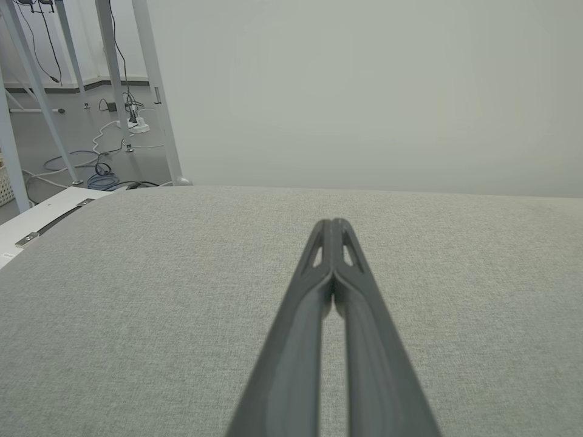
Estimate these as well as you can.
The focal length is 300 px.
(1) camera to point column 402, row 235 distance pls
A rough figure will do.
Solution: That's 35 centimeters.
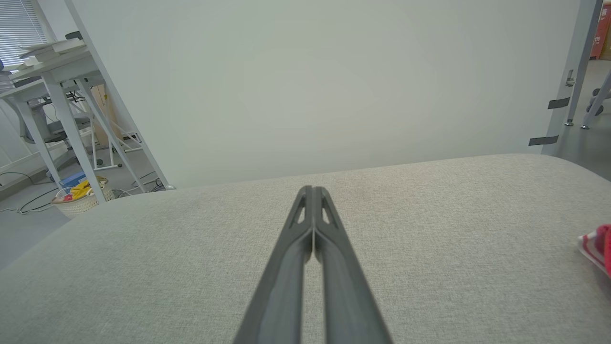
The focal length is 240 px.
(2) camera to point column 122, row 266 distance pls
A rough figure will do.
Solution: That's 33 centimeters.
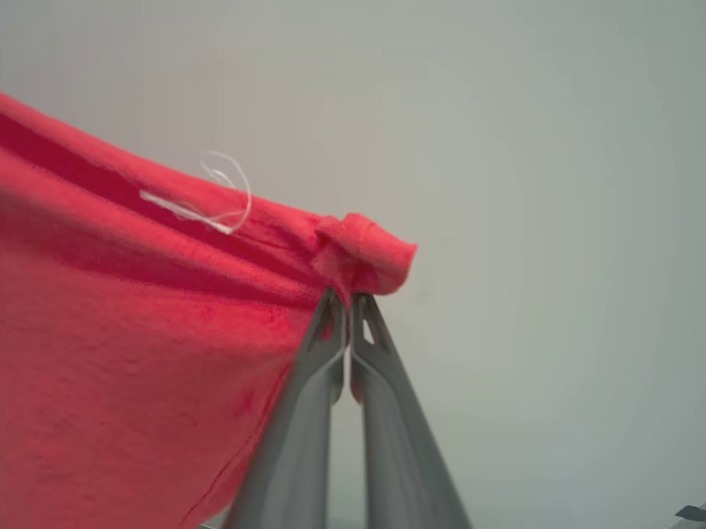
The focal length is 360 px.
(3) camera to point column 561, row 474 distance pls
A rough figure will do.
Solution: That's 35 centimeters.
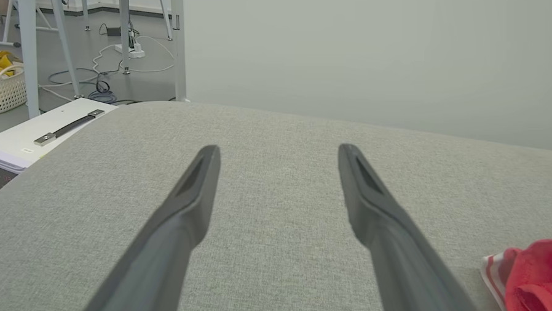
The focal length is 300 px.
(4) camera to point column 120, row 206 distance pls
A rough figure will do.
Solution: That's 30 centimeters.
